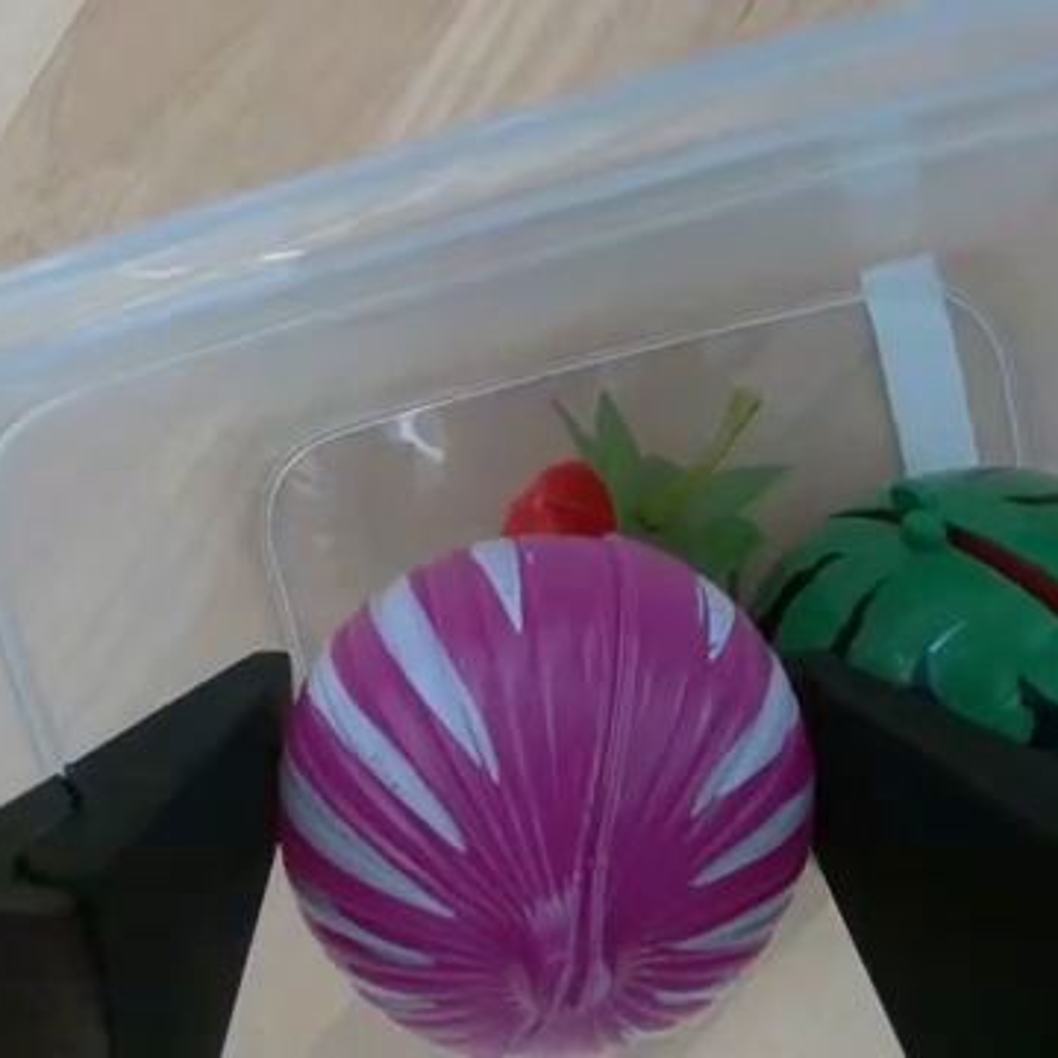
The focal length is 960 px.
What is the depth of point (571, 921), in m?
0.083
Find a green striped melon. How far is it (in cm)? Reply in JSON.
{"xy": [997, 586], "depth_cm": 11.0}
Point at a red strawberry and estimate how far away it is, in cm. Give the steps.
Position in the image: (559, 509)
Endpoints: (518, 498), (609, 498)
Size in pixels = 609 - 518 = 91 px
Real size ~ 1.5 cm
Depth = focal length * real size / size in pixels = 960 * 1.5 / 91 = 15.8 cm
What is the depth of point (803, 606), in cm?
12.3
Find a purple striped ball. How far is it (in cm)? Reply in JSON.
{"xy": [548, 759], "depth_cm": 8.3}
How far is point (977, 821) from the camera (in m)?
0.072
